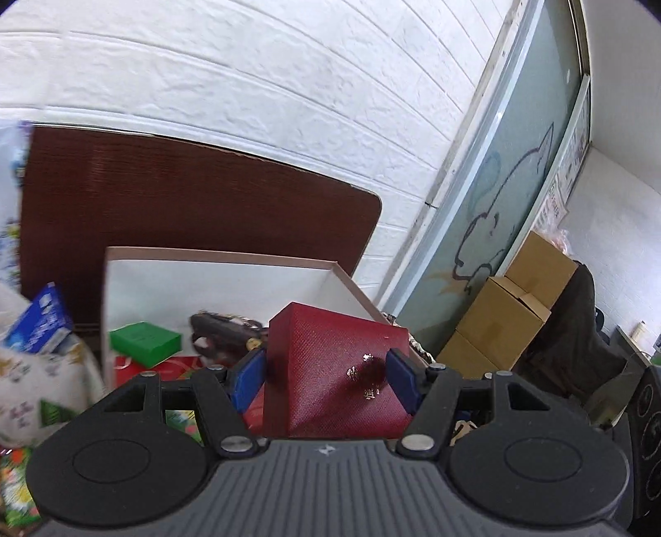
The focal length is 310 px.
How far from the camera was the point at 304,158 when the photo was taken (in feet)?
1.331

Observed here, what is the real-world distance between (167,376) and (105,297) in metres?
0.108

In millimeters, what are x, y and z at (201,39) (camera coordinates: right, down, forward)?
(-130, -249, 227)

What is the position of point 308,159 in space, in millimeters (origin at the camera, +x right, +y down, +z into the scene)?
(-26, -169, 410)

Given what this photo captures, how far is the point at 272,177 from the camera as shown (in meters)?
0.344

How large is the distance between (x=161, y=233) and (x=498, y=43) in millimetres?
793

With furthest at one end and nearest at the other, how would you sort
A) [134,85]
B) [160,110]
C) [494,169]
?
1. [494,169]
2. [160,110]
3. [134,85]

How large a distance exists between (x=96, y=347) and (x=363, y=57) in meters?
0.515

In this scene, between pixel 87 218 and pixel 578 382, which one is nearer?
pixel 87 218

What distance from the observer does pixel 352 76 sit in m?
0.364

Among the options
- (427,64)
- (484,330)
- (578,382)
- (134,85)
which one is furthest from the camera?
(578,382)

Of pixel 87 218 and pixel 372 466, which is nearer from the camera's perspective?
pixel 372 466

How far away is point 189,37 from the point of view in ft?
0.713

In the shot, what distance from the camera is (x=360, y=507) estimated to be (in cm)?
4.3

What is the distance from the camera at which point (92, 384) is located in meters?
0.198

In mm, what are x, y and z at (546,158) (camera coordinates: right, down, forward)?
(987, -544, 1037)

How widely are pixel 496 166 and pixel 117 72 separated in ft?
2.945

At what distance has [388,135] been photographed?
0.472m

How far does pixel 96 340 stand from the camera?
0.940 feet

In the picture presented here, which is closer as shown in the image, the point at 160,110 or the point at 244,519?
the point at 244,519

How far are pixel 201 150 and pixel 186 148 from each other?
17mm

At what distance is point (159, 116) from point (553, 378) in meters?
2.223

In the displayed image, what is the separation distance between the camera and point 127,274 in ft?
0.890
